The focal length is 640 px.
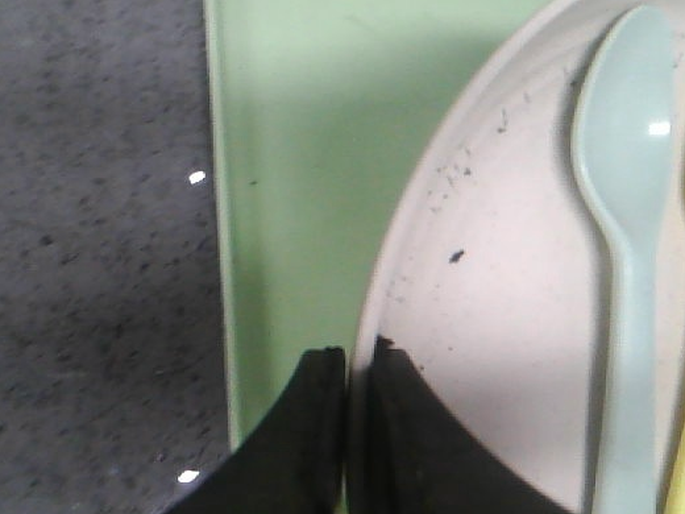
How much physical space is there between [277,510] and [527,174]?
0.364ft

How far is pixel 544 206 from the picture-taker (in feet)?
0.52

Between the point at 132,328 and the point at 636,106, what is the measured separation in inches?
6.59

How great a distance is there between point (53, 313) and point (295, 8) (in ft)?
0.47

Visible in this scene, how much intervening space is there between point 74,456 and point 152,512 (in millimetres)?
30

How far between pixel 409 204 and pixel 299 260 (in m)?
0.11

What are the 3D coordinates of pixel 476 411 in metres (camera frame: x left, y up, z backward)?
(-0.032, -0.037, -0.154)

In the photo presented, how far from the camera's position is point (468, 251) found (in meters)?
0.15

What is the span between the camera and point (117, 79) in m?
0.23

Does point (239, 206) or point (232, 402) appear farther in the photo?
point (239, 206)

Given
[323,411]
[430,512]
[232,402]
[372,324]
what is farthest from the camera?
[232,402]

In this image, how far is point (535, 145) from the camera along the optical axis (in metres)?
0.15

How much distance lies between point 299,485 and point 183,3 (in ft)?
0.70

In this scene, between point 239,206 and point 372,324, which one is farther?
point 239,206

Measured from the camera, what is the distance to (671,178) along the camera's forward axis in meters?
0.18

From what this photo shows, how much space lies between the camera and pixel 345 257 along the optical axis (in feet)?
0.80

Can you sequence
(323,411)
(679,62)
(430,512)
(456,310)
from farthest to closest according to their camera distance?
(679,62) > (456,310) > (323,411) > (430,512)

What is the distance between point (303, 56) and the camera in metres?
0.25

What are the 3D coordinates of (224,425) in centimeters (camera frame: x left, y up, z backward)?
(4.0, -5.7, -22.2)

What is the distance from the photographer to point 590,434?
169 millimetres

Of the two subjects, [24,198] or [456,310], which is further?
[24,198]

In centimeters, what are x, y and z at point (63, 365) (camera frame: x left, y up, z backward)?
(8.9, -3.5, -21.1)

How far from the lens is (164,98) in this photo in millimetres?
234
